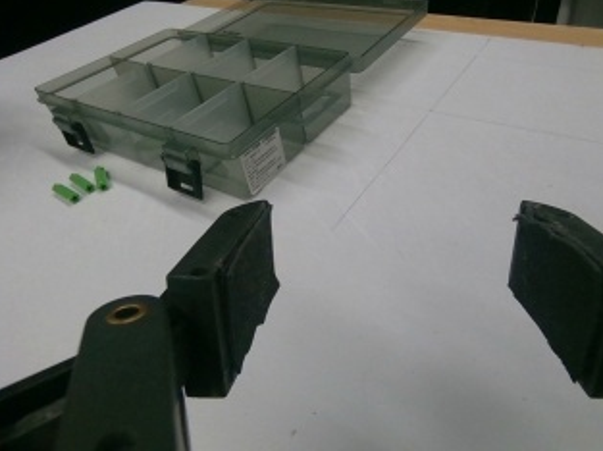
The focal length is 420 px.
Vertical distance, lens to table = 16 cm
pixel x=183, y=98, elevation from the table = 3 cm
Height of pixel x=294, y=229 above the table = 0 cm
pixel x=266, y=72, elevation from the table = 4 cm
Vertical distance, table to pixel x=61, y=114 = 3 cm
